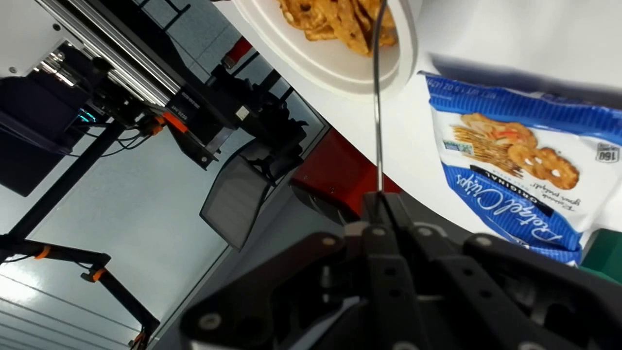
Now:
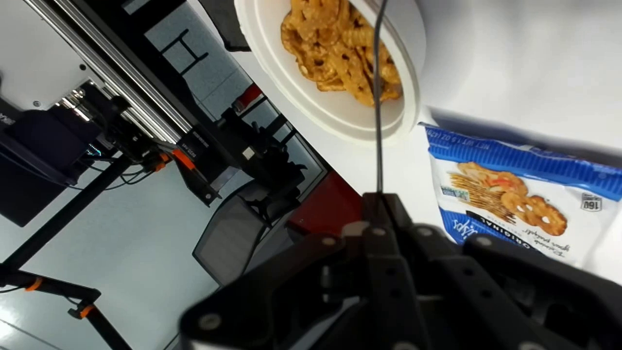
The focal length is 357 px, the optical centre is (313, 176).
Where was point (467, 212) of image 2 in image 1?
[471, 166]
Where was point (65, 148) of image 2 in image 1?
[54, 116]
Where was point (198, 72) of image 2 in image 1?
[189, 28]
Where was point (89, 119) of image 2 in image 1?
[73, 84]
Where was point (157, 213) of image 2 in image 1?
[161, 176]
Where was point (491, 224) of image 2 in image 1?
[496, 179]
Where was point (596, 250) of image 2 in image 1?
[609, 202]
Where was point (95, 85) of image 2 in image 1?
[74, 47]
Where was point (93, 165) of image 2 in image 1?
[89, 131]
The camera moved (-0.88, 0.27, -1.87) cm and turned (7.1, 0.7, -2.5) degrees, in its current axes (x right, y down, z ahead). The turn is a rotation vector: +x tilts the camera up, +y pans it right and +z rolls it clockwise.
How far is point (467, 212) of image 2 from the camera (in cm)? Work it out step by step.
In image 1: (471, 166)
Lens distortion: small
Without the rotation = (471, 166) rotated by (-7.1, -0.7, 2.5) degrees = (466, 217)
Parallax in y = 217 - 212 = 5 px, too small to triangulate
Depth ~ 33.8 cm
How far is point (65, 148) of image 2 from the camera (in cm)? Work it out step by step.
In image 1: (54, 116)
Lens distortion: small
Without the rotation = (54, 116) rotated by (-7.1, -0.7, 2.5) degrees = (53, 149)
Parallax in x = 53 - 65 = -12 px
Pixels from centre = 53 - 313 = -260 px
Depth = (focal length * move right - pixels from centre * move ahead) / parallax = (357 * (-0.88) - (-260) * (-1.87)) / (-12) = (-314.16 - 486.2) / (-12) = -800.36 / (-12) = 66.7 cm
